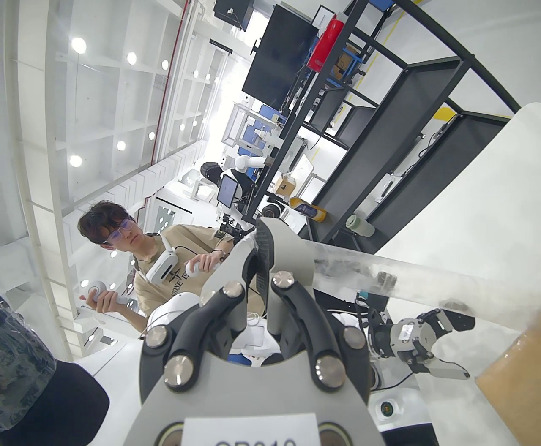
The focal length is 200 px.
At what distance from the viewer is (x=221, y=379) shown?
0.187 ft

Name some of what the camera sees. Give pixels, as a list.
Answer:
- clear plastic bag (405, 281)

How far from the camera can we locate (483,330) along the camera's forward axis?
35.5cm

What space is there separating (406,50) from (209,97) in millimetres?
4342

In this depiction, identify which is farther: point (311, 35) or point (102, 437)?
point (311, 35)

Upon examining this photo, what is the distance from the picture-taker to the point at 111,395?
11.10 inches

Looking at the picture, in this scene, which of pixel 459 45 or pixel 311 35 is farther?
pixel 311 35

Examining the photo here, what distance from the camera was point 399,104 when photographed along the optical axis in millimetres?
713

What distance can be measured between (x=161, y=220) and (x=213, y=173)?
13.322 feet

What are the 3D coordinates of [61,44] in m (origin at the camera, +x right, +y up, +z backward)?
(-2.669, 2.388, -2.247)

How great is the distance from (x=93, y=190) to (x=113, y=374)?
15.518 feet

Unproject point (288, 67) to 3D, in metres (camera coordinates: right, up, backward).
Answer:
(0.300, 2.133, -2.611)

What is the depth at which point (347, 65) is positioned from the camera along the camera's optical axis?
9.380ft

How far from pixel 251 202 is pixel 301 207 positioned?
24.5 cm

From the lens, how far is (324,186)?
100.7 centimetres

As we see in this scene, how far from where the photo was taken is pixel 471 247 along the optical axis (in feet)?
1.417

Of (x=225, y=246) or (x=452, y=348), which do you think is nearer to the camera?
(x=452, y=348)

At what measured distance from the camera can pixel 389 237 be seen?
3.111 feet
